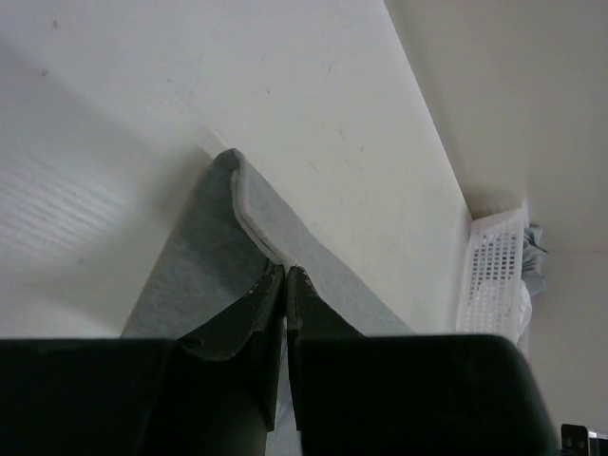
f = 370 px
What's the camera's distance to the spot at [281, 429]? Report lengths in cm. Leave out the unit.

27.4

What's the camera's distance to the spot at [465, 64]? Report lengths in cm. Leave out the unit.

53.1

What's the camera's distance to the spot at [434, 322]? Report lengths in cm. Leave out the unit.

60.9

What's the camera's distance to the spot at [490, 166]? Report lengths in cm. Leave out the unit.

70.1

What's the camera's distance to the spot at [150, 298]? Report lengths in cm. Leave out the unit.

20.5

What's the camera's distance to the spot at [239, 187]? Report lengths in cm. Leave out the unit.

24.8

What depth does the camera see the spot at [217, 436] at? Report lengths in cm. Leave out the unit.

5.5

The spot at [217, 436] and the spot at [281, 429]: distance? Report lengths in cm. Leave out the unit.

24.8

